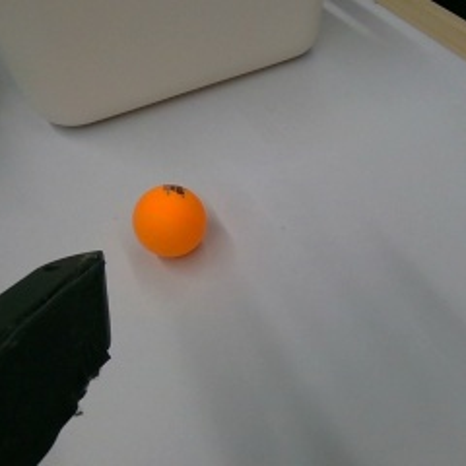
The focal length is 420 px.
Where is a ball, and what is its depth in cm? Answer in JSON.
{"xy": [169, 222], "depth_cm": 21.9}
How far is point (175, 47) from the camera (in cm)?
29.4
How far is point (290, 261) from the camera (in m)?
0.246
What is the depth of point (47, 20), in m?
0.241
